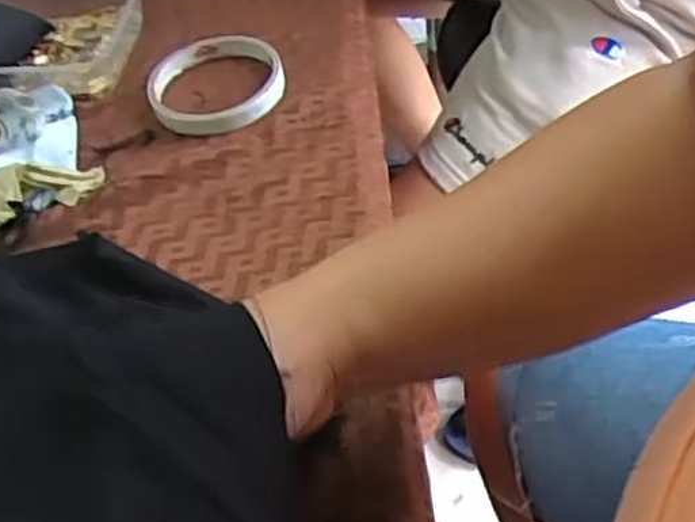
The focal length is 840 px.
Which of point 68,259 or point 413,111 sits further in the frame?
point 413,111

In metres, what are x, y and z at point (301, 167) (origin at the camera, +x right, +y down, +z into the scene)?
(-0.026, -0.052, 0.474)

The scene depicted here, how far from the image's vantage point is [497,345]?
0.313 m

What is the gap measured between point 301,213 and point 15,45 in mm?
264

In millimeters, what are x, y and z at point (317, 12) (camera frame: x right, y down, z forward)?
(-20, -172, 587)

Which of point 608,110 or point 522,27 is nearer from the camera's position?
point 608,110

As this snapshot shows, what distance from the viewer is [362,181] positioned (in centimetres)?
46.5

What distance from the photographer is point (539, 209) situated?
0.305 meters

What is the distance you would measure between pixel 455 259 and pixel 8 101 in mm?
352

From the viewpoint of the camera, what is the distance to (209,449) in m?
0.236

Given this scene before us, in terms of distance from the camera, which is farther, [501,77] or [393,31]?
[393,31]

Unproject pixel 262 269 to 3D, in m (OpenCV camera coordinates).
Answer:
(-0.043, 0.004, 0.431)

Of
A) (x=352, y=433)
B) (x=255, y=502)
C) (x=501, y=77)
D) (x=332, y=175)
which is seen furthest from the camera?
(x=501, y=77)

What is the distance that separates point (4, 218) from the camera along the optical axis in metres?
0.466

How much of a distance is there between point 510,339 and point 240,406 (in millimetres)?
113

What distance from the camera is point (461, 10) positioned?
3.005 ft

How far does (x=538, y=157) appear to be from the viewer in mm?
323

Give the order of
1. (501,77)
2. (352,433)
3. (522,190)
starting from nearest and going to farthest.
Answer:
(522,190), (352,433), (501,77)

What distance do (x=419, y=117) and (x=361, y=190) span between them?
0.821 meters

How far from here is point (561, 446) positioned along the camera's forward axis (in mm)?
517

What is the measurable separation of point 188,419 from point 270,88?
11.87 inches

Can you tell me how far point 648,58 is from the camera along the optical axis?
680 mm

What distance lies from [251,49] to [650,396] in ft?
1.097
